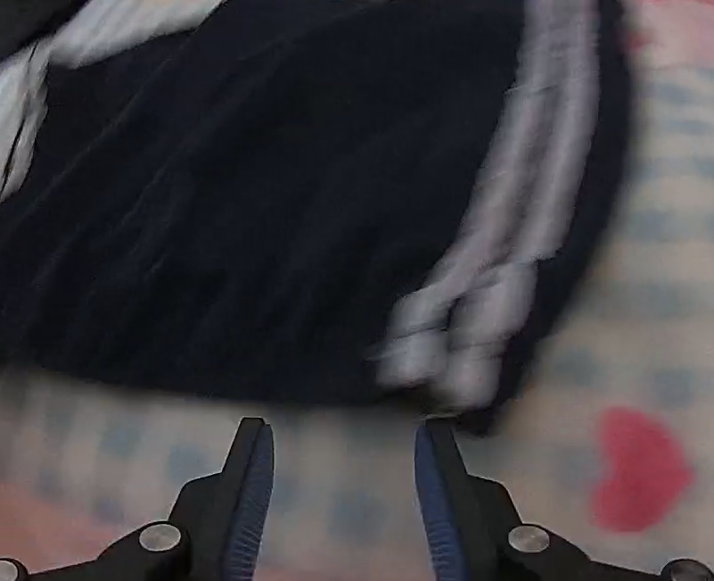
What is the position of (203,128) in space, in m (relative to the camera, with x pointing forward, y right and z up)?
(0.220, -0.065, 0.069)

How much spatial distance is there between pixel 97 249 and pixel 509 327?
0.155 metres

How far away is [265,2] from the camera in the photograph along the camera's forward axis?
0.269m

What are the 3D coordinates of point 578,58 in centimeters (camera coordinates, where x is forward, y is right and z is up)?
(22.2, 10.2, 10.6)

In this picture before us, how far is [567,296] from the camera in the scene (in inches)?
6.47

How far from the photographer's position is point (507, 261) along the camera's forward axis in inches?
6.77

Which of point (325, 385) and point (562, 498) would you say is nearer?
point (562, 498)

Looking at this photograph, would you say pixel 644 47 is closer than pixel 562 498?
No

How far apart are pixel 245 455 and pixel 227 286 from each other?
93mm

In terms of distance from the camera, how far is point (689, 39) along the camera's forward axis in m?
0.235

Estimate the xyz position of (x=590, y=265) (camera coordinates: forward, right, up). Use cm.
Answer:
(16.9, 7.7, 0.8)

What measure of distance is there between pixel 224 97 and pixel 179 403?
134mm

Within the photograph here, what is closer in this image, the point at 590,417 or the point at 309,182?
the point at 590,417

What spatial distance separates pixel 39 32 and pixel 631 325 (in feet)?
1.664

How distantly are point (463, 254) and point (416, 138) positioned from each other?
0.059 meters

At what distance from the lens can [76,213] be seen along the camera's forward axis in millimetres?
210

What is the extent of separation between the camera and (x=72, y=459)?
0.591 ft

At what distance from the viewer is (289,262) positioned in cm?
18.4

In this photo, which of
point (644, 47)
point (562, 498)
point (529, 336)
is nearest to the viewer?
point (562, 498)

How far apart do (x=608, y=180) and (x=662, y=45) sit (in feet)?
0.400

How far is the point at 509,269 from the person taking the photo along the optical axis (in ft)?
0.556

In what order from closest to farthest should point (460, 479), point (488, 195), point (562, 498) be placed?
1. point (460, 479)
2. point (562, 498)
3. point (488, 195)

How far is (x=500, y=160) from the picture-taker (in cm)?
19.6
